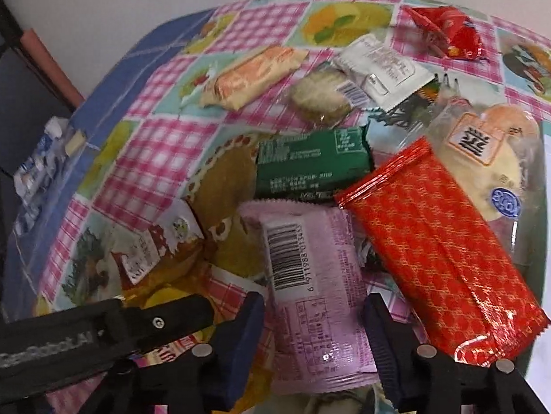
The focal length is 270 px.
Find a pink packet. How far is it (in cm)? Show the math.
Location: (317, 287)
Opposite edges: (270, 300), (364, 283)
Apparent size = √((364 − 270)² + (300 − 283)²) = 96 px
Actual size ≈ 4.3 cm
Depth = focal length × actual size / apparent size = 270 × 4.3 / 96 = 12.1 cm
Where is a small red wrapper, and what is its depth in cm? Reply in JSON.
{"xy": [477, 309], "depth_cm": 10.2}
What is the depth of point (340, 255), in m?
0.123
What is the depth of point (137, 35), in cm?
49.5
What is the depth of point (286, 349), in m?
0.110
